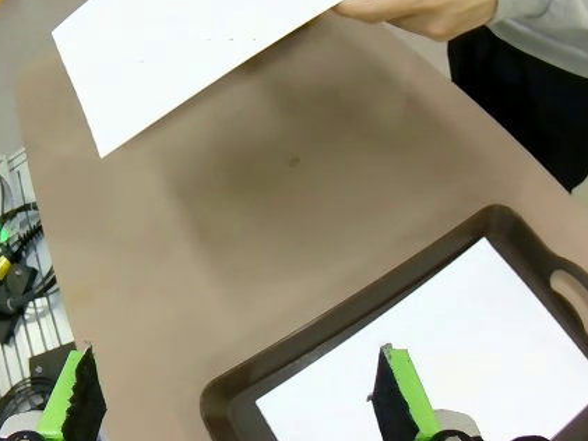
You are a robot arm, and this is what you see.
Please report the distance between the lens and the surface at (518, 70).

68.8 cm

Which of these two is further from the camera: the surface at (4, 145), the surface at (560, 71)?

the surface at (4, 145)

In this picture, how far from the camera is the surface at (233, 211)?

62.6 cm

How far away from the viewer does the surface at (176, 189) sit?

66.2 cm

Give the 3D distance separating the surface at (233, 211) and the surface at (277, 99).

18.3 cm

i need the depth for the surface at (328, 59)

71.6 cm

